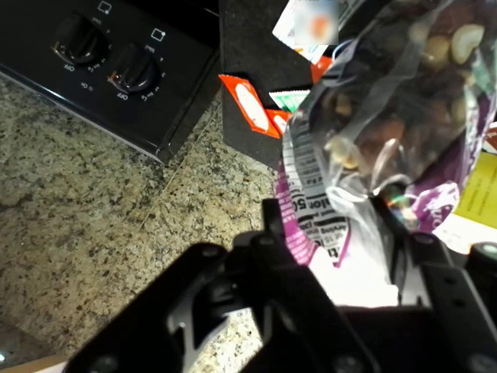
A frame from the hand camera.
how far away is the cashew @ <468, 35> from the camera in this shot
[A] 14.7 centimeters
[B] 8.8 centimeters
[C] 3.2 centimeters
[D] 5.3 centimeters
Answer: A
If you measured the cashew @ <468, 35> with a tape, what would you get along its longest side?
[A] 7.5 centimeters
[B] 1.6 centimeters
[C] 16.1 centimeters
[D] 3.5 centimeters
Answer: B
